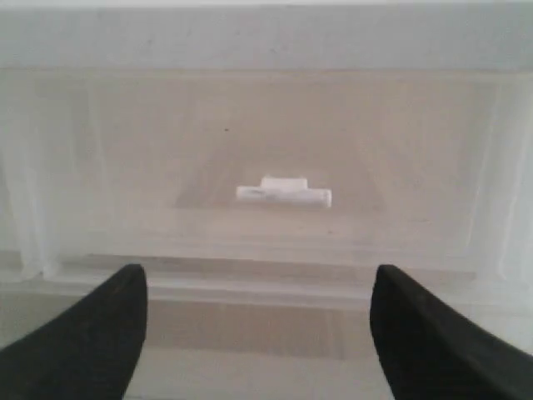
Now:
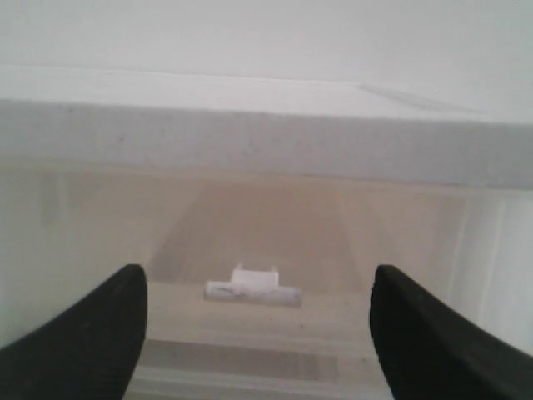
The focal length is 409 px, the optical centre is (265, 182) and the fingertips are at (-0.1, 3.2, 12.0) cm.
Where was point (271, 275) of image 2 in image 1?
[300, 181]
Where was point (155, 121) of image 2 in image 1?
[182, 21]
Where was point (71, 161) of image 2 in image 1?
[101, 69]
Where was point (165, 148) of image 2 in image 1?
[193, 49]
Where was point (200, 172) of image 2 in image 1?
[228, 75]
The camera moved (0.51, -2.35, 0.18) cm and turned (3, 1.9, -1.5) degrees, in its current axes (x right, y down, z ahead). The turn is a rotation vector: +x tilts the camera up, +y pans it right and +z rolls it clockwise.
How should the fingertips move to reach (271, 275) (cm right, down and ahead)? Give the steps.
In image 1: (300, 181)
Lens distortion: small
Without the rotation = (300, 181) rotated by (-3, -1.9, 1.5) degrees = (286, 203)
Shift in y = 203 - 275 = -72 px
Pixels from centre = 203 - 182 = 21 px
Depth = (focal length × move down - pixels from centre × move ahead) / shift = (409 × (-2.35) - 21 × 0.18) / (-72) = (-961.15 - 3.78) / (-72) = -964.93 / (-72) = 13.4 cm
Right of the camera = (x - centre x) × depth / focal length = (271 - 265) × 13.4 / 409 = 0.2 cm
Down from the camera = (y - centre y) × depth / focal length = (275 - 182) × 13.4 / 409 = 3.0 cm
Offset = (right, down, depth) - fingertips = (0.2, 3.0, 13.4) - (-0.1, 3.2, 12.0) = (0.3, -0.2, 1.4) cm
Would closing now pinch that exact spot? maybe
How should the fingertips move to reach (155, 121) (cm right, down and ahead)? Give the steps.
In image 1: (182, 21)
Lens distortion: small
Without the rotation = (182, 21) rotated by (-3, -1.9, 1.5) degrees = (173, 42)
Shift in y = 42 - 121 = -79 px
Pixels from centre = 42 - 182 = -140 px
Depth = (focal length × move down - pixels from centre × move ahead) / shift = (409 × (-2.35) - (-140) × 0.18) / (-79) = (-961.15 - (-25.2)) / (-79) = -935.95 / (-79) = 11.8 cm
Right of the camera = (x - centre x) × depth / focal length = (155 - 265) × 11.8 / 409 = -3.2 cm
Down from the camera = (y - centre y) × depth / focal length = (121 - 182) × 11.8 / 409 = -1.8 cm
Offset = (right, down, depth) - fingertips = (-3.2, -1.8, 11.8) - (-0.1, 3.2, 12.0) = (-3.1, -5.0, -0.2) cm
Would closing now pinch that exact spot? no
